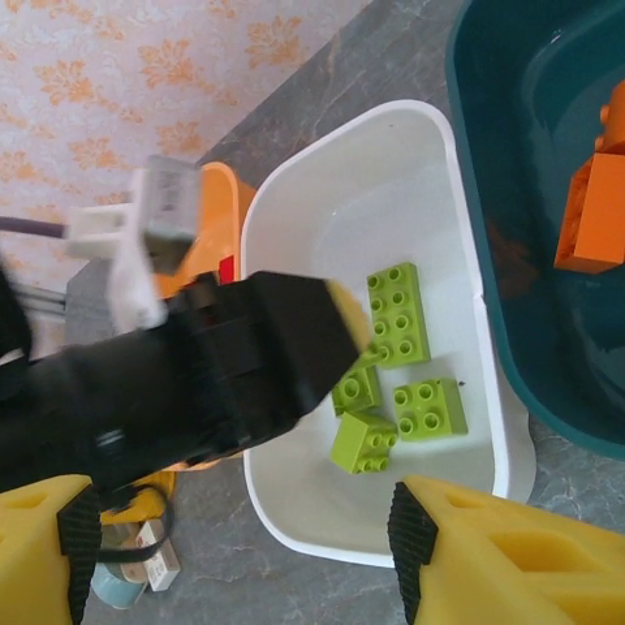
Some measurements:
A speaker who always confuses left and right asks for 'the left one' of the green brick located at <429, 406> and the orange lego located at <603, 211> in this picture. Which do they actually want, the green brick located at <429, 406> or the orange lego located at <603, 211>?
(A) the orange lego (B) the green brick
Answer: (A) the orange lego
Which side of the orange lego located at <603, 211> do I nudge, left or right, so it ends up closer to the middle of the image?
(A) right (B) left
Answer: (A) right
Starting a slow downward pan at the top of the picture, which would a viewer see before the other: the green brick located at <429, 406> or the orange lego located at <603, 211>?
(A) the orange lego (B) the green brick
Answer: (A) the orange lego
